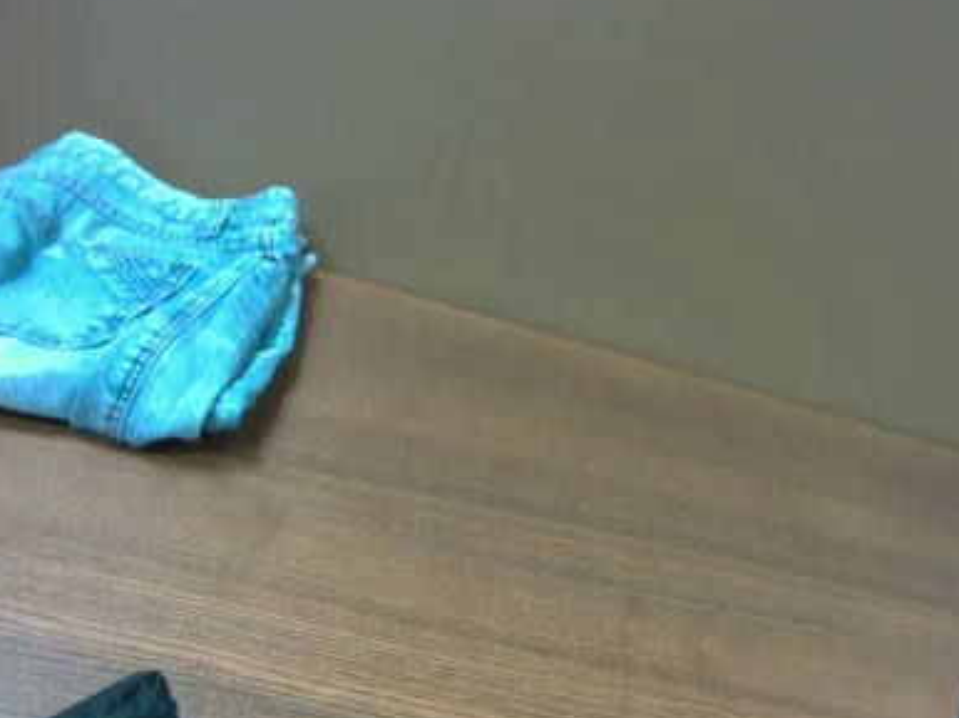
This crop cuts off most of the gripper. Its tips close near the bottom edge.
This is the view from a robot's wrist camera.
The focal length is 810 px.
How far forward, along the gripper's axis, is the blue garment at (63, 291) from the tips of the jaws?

0.339 m

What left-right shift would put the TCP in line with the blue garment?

Left 0.270 m

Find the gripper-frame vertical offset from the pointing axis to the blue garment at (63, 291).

Down 0.048 m

